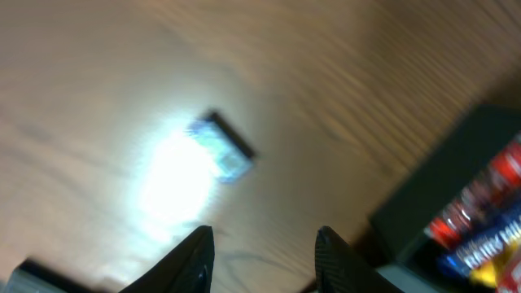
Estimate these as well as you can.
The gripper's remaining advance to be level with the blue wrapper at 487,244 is 4.8 inches.
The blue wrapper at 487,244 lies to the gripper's right.
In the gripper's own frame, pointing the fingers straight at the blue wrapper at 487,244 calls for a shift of 8.9 inches to the right and 5.2 inches down.
